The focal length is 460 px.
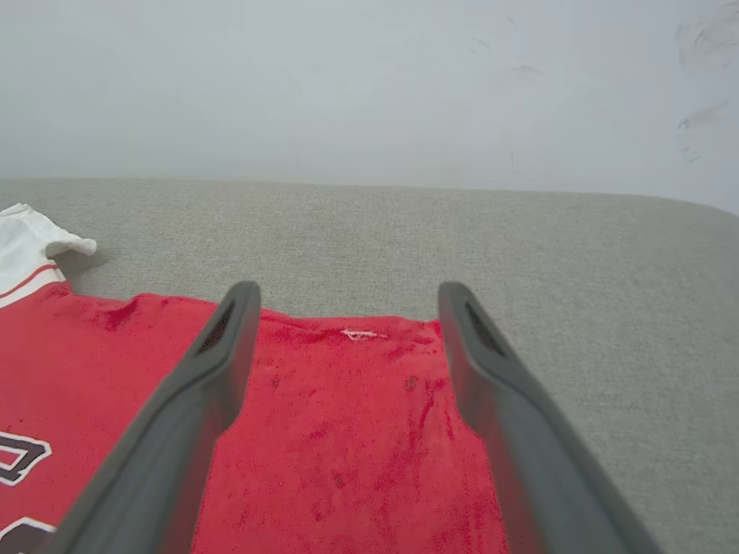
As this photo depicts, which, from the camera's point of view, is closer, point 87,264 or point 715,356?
point 715,356

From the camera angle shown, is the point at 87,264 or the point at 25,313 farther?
the point at 87,264

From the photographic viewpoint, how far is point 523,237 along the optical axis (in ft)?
1.20

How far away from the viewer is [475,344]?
8.9cm

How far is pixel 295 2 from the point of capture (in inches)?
18.93

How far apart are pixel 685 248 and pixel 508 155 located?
0.26 metres

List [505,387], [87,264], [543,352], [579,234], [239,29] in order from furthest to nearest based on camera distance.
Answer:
[239,29]
[579,234]
[87,264]
[543,352]
[505,387]

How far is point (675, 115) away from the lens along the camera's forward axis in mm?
528

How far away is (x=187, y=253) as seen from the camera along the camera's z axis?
0.34 metres

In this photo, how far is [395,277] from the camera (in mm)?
324

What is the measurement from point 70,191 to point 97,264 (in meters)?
0.16

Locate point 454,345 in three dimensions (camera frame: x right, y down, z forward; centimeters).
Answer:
(1.7, 1.4, 9.4)

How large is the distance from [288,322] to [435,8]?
392 millimetres

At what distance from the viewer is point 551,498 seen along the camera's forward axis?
6.5 centimetres

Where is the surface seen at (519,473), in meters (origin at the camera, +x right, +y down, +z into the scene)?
(0.023, 0.030, 0.070)

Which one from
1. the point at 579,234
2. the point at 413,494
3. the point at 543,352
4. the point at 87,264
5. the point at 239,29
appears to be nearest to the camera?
the point at 413,494

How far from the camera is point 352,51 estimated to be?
0.51 meters

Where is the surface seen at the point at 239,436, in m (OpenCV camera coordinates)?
(-0.064, 0.079, 0.222)

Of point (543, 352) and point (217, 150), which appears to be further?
point (217, 150)

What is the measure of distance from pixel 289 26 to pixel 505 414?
530 millimetres

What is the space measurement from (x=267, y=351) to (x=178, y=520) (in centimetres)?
19.8

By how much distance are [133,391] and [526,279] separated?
25.9 centimetres

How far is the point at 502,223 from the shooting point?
1.258 ft
